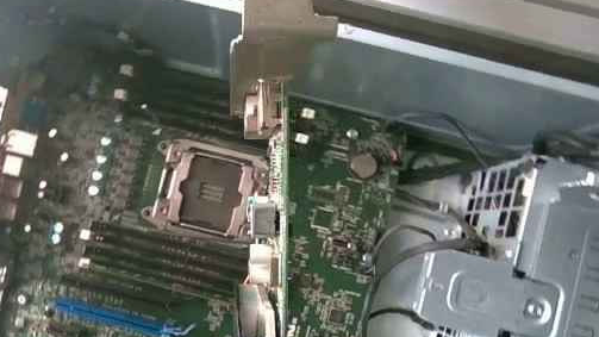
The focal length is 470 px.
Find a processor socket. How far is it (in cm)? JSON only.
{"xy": [207, 185], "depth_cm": 37.8}
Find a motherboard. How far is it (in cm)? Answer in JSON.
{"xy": [128, 226], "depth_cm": 37.9}
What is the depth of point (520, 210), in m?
0.305
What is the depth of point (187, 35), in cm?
31.3
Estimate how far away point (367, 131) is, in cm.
38.0
